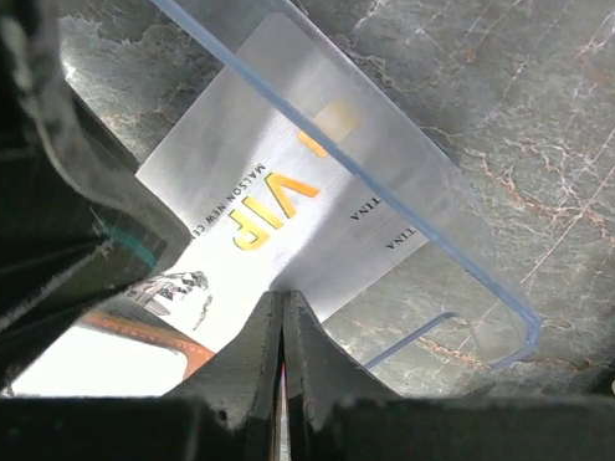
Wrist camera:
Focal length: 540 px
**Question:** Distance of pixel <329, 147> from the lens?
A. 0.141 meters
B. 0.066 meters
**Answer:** A

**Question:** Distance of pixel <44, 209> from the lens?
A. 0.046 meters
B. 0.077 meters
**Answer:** B

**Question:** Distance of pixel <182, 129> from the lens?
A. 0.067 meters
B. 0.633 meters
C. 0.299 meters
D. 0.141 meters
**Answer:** D

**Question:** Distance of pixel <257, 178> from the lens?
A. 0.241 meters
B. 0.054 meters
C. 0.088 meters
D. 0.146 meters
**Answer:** D

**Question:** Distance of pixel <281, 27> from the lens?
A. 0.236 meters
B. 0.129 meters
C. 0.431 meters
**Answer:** B

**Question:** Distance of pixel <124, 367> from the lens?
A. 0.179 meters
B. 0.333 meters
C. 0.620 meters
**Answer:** A

